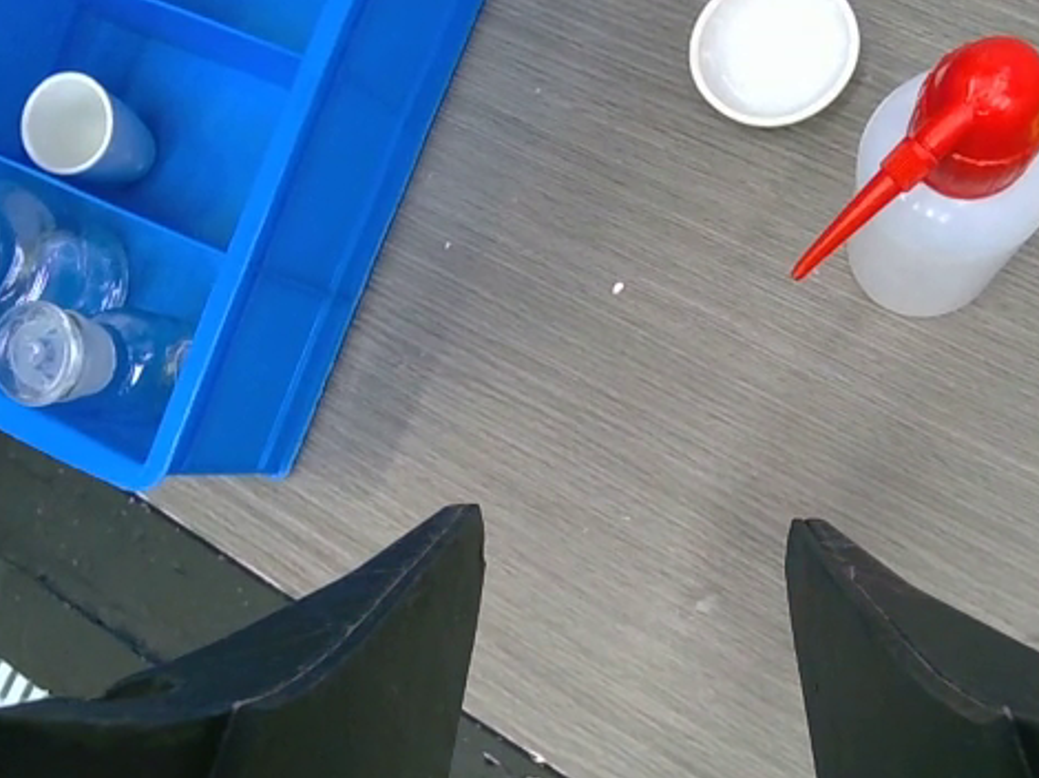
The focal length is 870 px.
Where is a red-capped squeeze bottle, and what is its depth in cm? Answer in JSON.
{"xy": [964, 144], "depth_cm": 20.9}
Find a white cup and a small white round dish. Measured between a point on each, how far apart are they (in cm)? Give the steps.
White cup: pixel (80, 133), depth: about 37.9 cm
Small white round dish: pixel (772, 56), depth: about 34.6 cm
Gap in the image plane: about 30.2 cm
Depth gap = 37.9 - 34.6 = 3.3 cm
Distance = sqrt(gap in the image plane^2 + depth gap^2) = sqrt(30.2^2 + 3.3^2) = 30.4 cm
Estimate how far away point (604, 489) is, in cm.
36.4
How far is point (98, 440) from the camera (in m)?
0.32
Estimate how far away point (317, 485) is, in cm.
38.9
